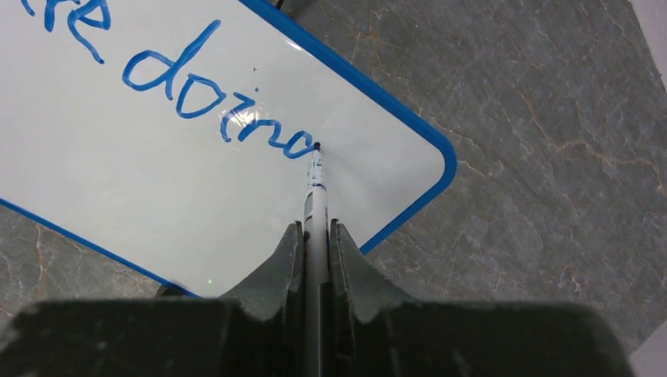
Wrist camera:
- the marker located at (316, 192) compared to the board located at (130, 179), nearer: The marker
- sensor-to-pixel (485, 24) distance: 0.372 m
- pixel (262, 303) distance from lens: 0.072 m
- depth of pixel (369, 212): 0.209 m
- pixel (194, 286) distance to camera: 0.273 m
